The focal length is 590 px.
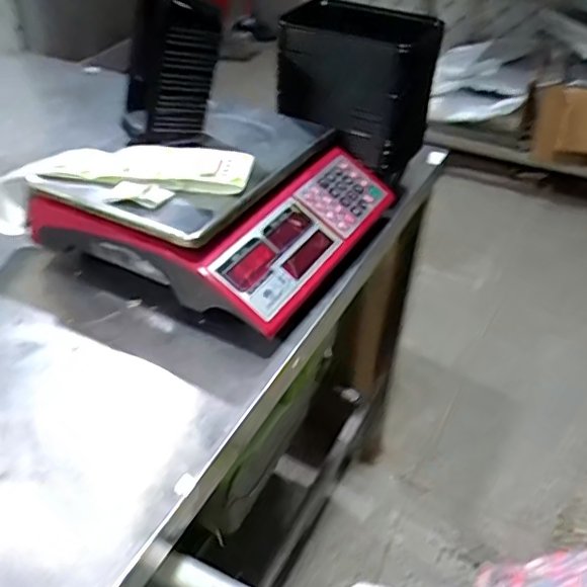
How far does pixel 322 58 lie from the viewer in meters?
0.689

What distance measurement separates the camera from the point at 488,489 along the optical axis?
1417mm

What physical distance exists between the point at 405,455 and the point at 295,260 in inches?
39.21

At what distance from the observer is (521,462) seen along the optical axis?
1.502 m

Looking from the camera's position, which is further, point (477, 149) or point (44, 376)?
point (477, 149)

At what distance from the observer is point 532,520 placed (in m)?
1.375

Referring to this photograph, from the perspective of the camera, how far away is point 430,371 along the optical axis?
70.21 inches

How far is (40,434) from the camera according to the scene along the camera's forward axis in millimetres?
503

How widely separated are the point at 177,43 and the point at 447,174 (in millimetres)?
2196

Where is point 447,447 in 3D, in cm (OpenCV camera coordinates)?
(38.8, 38.8, 149.1)

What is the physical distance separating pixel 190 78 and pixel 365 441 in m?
1.080

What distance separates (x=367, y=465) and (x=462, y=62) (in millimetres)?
1932

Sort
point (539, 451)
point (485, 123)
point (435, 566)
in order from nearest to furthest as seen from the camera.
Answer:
point (435, 566) < point (539, 451) < point (485, 123)

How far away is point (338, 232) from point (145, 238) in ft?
0.715

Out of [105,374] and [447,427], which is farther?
[447,427]

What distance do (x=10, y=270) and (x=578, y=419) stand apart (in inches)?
55.81

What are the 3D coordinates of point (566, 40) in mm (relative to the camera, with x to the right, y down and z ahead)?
(954, -883, 2077)

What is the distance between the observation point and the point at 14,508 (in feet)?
1.497

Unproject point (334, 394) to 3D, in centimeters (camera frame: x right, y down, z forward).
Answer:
(9.7, 23.8, 140.3)

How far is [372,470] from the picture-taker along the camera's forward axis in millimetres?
1430

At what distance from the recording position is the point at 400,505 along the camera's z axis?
51.90 inches

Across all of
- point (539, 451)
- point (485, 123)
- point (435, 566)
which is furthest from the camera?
point (485, 123)

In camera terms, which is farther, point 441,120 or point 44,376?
point 441,120
